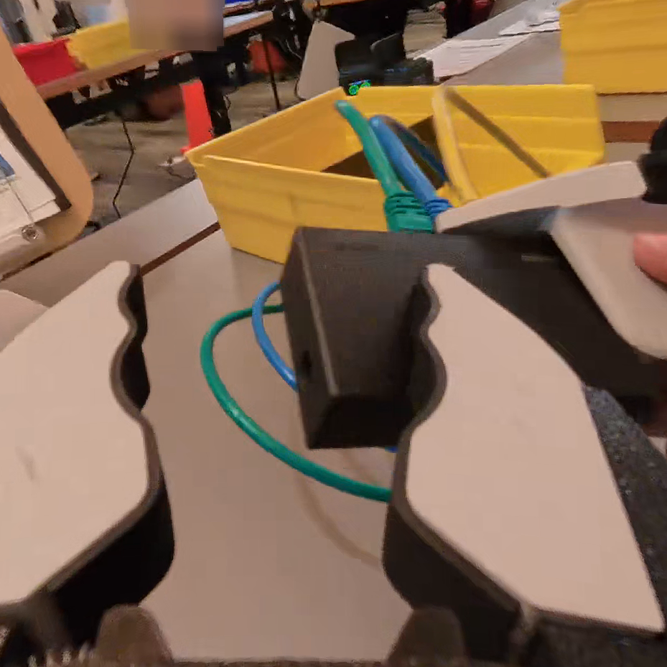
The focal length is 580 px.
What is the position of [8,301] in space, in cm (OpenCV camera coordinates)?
(-33.4, -3.4, 56.2)

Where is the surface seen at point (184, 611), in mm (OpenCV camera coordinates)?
(-69, 124, 259)

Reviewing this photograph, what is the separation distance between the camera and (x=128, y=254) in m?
0.618

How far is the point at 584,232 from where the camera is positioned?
0.166 metres

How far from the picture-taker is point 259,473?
32.1 cm

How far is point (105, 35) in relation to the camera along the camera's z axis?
69.36 inches

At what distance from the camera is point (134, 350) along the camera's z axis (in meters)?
0.095

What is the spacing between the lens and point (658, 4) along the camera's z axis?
63.2 centimetres

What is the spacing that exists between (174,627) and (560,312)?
0.688 ft

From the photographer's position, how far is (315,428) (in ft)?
0.432

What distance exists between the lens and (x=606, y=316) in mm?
158

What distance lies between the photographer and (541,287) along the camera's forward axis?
16.2cm

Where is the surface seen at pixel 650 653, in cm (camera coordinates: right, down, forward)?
(3.1, 3.1, 6.1)
